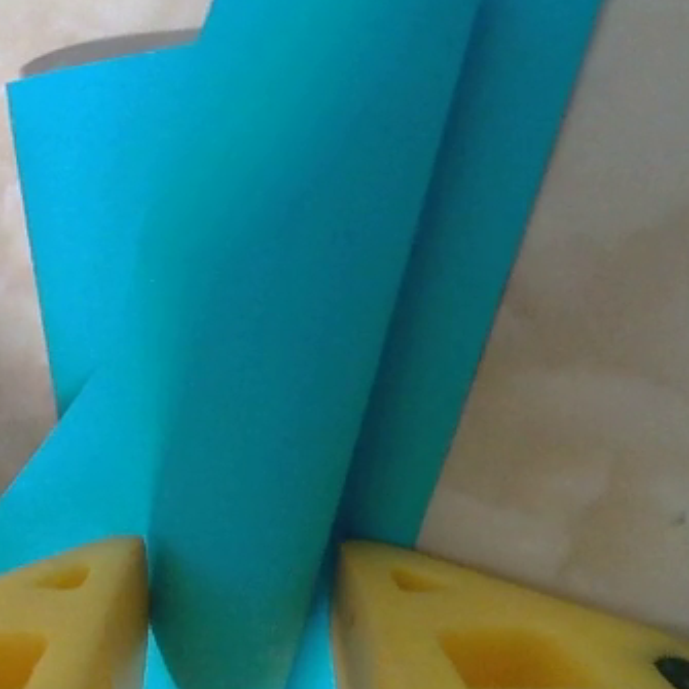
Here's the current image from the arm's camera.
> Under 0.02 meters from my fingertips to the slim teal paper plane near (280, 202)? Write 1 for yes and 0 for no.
0
